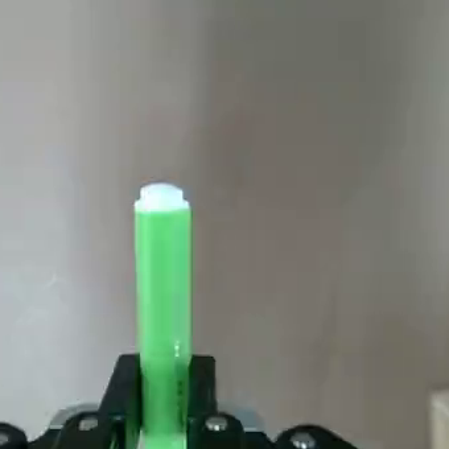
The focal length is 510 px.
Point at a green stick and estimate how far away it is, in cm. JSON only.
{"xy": [163, 287], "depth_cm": 14.8}
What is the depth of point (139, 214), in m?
0.15
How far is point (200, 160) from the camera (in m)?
0.34
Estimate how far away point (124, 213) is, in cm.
33.8
